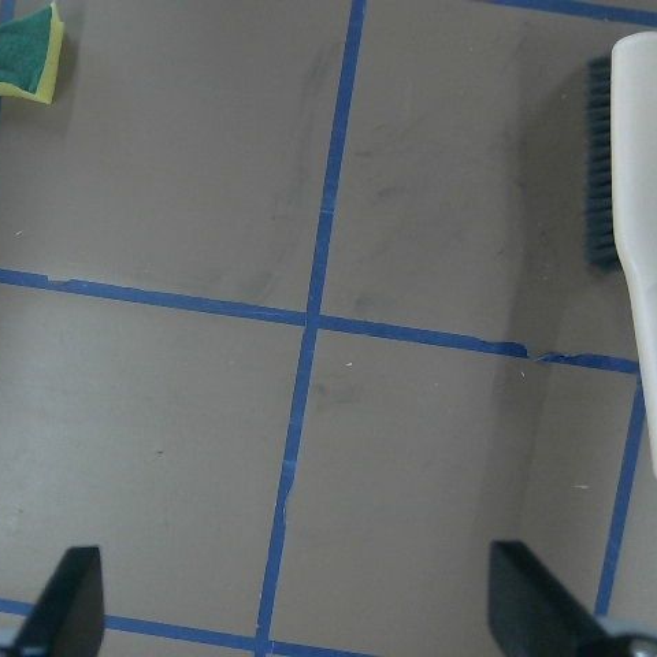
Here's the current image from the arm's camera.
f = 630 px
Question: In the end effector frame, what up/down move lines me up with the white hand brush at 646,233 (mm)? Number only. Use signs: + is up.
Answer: 96

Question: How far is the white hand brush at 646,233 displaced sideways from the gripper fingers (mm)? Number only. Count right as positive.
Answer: 234

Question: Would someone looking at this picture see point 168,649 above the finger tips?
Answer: no

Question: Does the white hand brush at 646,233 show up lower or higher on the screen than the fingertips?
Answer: higher

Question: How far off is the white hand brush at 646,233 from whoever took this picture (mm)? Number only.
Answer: 388

